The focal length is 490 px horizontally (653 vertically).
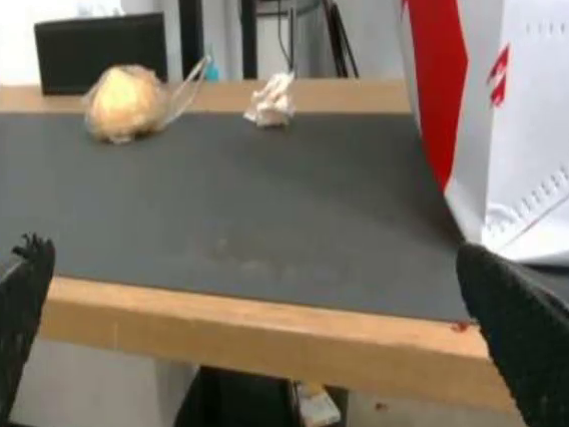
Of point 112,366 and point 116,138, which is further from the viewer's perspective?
point 112,366

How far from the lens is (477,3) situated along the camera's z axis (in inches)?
10.83

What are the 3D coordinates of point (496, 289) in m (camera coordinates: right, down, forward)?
(0.046, 0.013, 0.114)

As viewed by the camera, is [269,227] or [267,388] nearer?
[269,227]

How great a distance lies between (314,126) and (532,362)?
0.47 m

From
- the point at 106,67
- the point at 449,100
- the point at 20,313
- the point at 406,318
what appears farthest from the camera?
the point at 106,67

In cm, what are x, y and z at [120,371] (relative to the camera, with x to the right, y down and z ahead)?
(-41.1, 29.6, 116.1)

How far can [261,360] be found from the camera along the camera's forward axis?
251mm

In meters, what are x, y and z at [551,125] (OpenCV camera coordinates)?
(0.131, -0.032, 0.265)

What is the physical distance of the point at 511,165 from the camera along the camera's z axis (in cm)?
27.3

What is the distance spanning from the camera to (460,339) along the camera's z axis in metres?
0.23

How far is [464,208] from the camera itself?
299mm

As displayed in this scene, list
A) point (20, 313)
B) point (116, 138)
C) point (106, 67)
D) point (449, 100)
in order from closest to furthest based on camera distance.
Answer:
point (20, 313), point (449, 100), point (116, 138), point (106, 67)

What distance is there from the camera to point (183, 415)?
50.64 inches

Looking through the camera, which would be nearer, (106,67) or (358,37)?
(106,67)

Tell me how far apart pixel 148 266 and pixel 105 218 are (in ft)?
0.28

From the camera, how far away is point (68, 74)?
2.806 ft

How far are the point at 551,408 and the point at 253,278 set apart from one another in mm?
199

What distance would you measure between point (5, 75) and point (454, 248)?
3.345 ft

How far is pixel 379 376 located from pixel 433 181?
194 millimetres

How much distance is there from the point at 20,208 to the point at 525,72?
352 millimetres

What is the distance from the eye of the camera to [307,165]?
45.0cm

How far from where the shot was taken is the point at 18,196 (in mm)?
396
